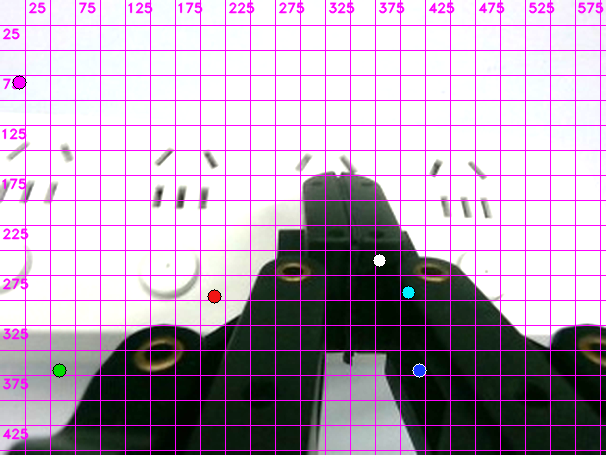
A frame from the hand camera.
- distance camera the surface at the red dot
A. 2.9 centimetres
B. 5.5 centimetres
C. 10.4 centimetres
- C. 10.4 centimetres
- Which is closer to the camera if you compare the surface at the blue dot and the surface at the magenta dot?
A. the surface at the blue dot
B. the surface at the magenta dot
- A. the surface at the blue dot
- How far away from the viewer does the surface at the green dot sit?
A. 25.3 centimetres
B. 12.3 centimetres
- B. 12.3 centimetres
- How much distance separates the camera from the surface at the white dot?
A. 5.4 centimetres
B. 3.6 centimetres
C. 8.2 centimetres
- C. 8.2 centimetres
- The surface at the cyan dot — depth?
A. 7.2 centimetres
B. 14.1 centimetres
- A. 7.2 centimetres
